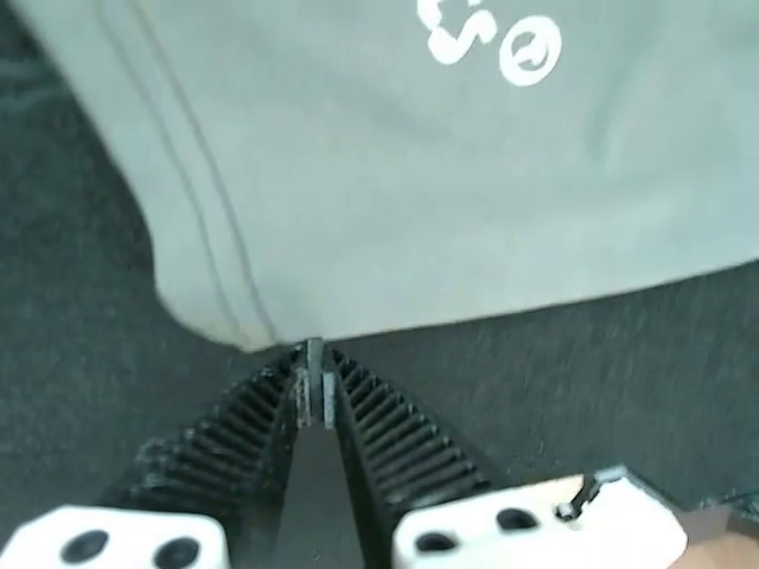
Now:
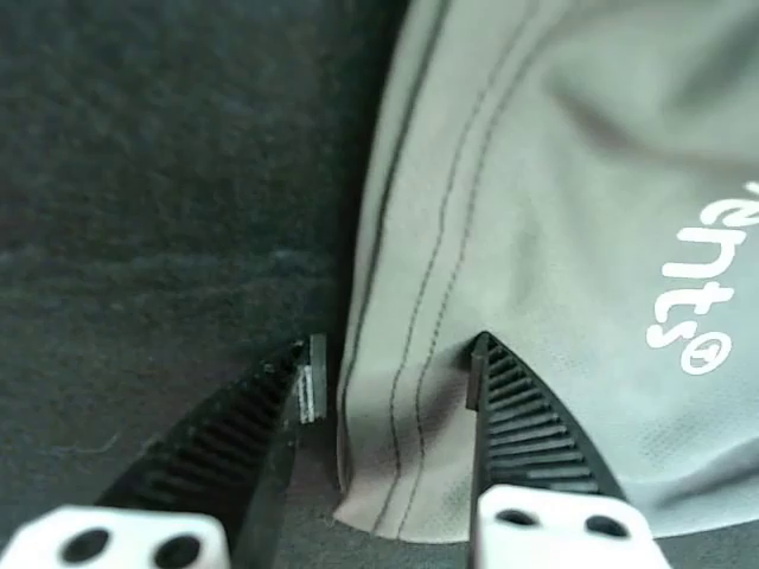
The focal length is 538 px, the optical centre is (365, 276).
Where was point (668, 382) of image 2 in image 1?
[496, 128]
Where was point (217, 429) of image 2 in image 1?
on the gripper
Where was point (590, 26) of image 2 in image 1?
out of view
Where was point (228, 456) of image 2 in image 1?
on the gripper
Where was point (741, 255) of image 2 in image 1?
out of view
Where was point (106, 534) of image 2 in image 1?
on the gripper
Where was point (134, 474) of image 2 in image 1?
on the gripper
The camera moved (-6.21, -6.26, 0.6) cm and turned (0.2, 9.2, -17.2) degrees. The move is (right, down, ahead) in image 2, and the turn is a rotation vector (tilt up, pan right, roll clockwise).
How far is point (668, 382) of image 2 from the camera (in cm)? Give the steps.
Same point in image 1: (496, 128)
Lens distortion: small
With the camera's turn undone = (496, 128) rotated by (-0.2, -9.2, 17.2) degrees = (444, 166)
Disparity in x = 444 - 668 = -224 px
Pixels from centre = 444 - 365 = 79 px
Depth = (focal length · move right - pixels from centre · move ahead) / disparity = (538 · (-6.21) - 79 · 0.6) / (-224) = (-3340.98 - 47.4) / (-224) = -3388.38 / (-224) = 15.1 cm
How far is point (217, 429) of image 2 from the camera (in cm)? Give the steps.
Same point in image 1: it moves with the camera, so can't triangulate
Estimated depth ≈ 9.1 cm
